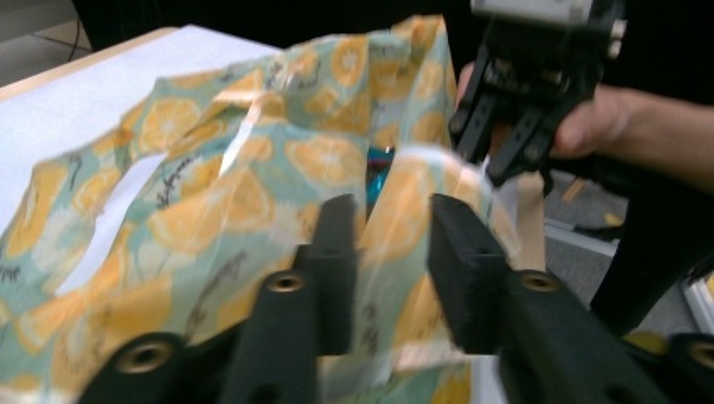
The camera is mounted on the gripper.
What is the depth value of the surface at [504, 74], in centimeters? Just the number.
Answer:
22.9
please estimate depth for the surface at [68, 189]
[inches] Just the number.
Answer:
11.0
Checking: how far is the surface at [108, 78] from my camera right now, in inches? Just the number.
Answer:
16.3
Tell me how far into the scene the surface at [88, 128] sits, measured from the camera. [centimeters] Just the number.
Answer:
34.8
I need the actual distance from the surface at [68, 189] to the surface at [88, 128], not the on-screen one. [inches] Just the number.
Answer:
3.9
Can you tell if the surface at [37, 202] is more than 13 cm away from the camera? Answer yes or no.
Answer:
yes
